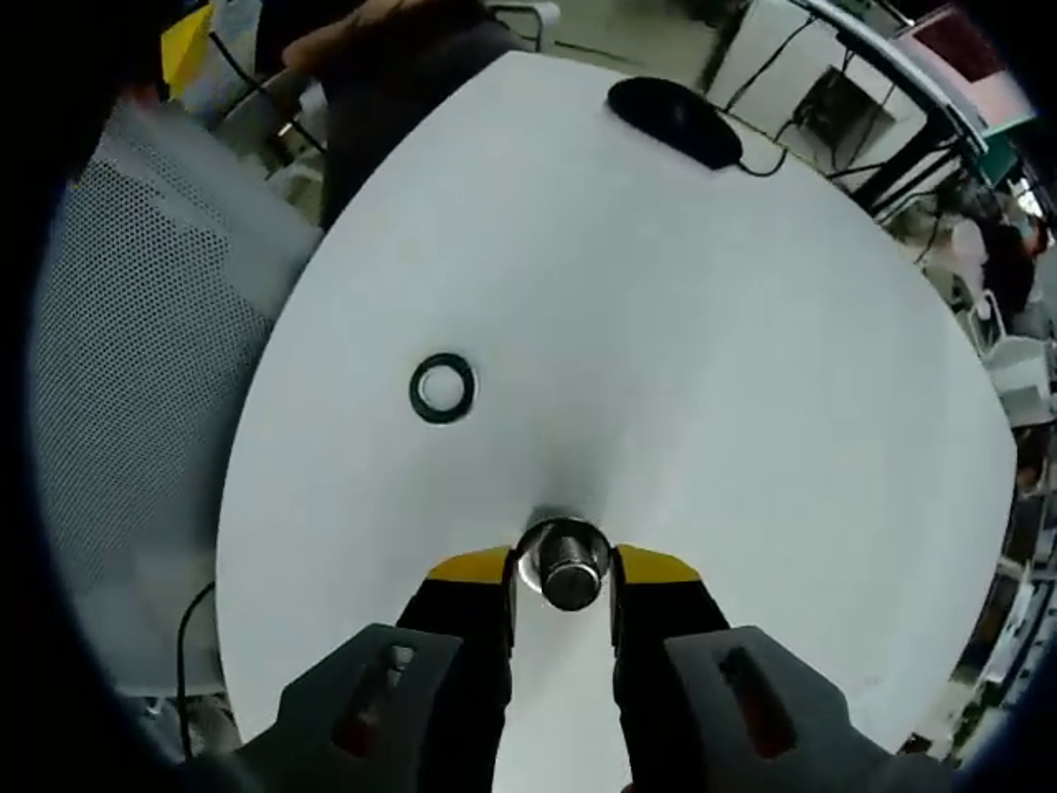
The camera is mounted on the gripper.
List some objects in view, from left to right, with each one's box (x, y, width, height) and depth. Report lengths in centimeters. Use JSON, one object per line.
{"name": "black ring", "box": [410, 352, 66, 73], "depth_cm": 17.1}
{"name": "yellow object", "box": [428, 547, 84, 38], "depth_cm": 9.1}
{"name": "black computer mouse", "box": [608, 76, 135, 94], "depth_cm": 18.0}
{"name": "yellow object", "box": [616, 544, 84, 41], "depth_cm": 9.3}

